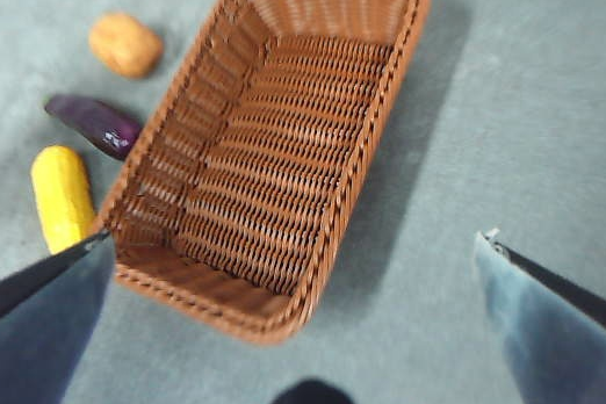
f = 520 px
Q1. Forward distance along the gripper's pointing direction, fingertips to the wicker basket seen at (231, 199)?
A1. 267 mm

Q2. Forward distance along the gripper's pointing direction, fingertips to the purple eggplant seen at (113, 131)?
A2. 338 mm

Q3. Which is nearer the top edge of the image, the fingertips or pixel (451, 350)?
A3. the fingertips

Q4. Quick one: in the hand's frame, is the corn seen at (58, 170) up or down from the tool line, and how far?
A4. 124 mm down

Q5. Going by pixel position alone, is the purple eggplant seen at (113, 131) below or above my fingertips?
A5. above

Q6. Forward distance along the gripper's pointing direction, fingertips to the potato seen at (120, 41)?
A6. 402 mm

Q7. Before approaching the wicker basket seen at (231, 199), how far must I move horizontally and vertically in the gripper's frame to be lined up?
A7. 60 mm to the left, then 124 mm down

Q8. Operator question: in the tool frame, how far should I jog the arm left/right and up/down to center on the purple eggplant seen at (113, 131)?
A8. 176 mm to the left, then 91 mm down

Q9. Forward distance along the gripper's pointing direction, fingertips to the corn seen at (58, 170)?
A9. 326 mm

